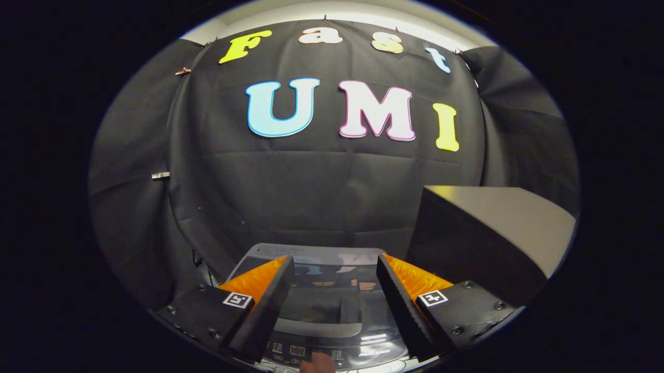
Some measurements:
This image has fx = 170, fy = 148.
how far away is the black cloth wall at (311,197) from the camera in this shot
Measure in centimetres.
69 centimetres.
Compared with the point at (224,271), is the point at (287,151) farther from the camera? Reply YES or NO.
NO.
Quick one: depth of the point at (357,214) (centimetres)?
74 centimetres.
